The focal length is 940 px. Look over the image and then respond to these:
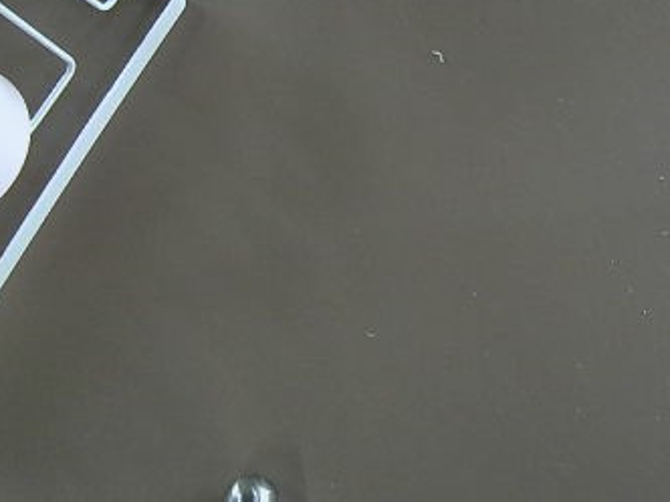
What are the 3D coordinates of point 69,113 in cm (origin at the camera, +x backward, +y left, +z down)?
(-46.6, 12.7, -6.7)

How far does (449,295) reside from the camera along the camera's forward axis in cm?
43.5

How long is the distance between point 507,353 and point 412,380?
0.147 ft

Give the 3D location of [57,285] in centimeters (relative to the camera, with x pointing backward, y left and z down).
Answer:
(-45.6, 12.7, 1.5)

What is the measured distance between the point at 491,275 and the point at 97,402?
18.7 centimetres

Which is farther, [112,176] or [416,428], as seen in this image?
[112,176]

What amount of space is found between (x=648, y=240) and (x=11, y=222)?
299 millimetres

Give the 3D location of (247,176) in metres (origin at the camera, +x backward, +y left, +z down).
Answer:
(-0.453, 0.041, -0.036)

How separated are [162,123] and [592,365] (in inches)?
9.17

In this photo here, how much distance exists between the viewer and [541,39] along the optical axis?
44.6cm

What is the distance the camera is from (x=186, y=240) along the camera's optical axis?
1.483 ft

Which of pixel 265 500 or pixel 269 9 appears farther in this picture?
pixel 269 9

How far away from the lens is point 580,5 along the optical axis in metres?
0.446

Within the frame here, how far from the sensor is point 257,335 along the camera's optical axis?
442 mm

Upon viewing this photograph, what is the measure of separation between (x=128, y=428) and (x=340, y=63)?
0.195 meters

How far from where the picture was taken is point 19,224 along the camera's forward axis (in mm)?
461

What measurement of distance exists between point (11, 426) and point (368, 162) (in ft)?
0.655

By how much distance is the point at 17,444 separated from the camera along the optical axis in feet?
1.469

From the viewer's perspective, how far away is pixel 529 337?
428 mm

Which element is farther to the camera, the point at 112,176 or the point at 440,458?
the point at 112,176

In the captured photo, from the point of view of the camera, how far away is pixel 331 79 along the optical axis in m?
0.455
